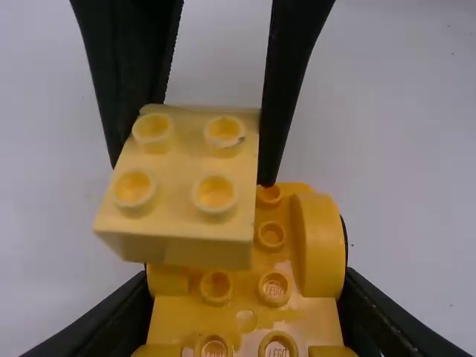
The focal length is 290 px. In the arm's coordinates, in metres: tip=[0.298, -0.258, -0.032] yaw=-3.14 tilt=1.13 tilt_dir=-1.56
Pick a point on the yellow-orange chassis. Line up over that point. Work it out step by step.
Yellow-orange chassis: at (245, 320)
Going straight down, the gripper lands at: (245, 286)
Error right in the image ≈ 0.000 m
Error up in the image ≈ -0.014 m
Image right, in the arm's axes = (cos(yaw), sin(yaw)) = (cos(-3.14), sin(-3.14)) = (-1.000, -0.002)
Image up, in the arm's axes = (-sin(yaw), cos(yaw)) = (0.002, -1.000)
Move = error right × image right + error up × image up = 0.000 × (-1.000, -0.002) + (-0.014) × (0.002, -1.000) = (0.000, 0.014) m
Target = tip + move = (0.298, -0.258) + (0.000, 0.014) = (0.298, -0.244) m
Distance to move = √(0.000² + 0.014²) = 0.014 m
Lined up before moving (within 0.02 m)? 0.014 < 0.02, so yes
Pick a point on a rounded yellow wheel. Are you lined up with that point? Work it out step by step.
Rounded yellow wheel: at (321, 246)
Going straight down, the gripper lands at: (245, 286)
Error right in the image ≈ 0.021 m
Error up in the image ≈ 0.003 m
Image right, in the arm's axes = (cos(yaw), sin(yaw)) = (cos(-3.14), sin(-3.14)) = (-1.000, -0.002)
Image up, in the arm's axes = (-sin(yaw), cos(yaw)) = (0.002, -1.000)
Move = error right × image right + error up × image up = 0.021 × (-1.000, -0.002) + 0.003 × (0.002, -1.000) = (-0.021, -0.003) m
Target = tip + move = (0.298, -0.258) + (-0.021, -0.003) = (0.277, -0.261) m
Distance to move = √((-0.021)² + (-0.003)²) = 0.021 m
Lined up (within 0.02 m)? 0.021 ≥ 0.02, so no
